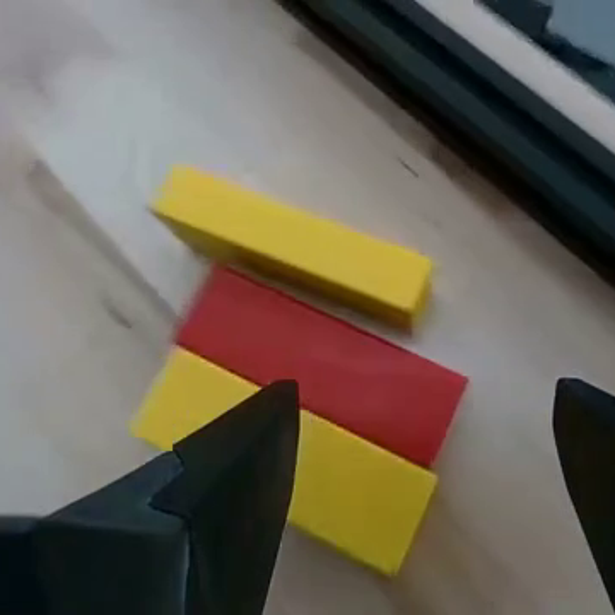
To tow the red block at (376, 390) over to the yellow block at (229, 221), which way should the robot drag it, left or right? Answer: Left
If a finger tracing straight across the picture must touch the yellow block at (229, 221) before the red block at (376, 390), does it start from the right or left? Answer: Left
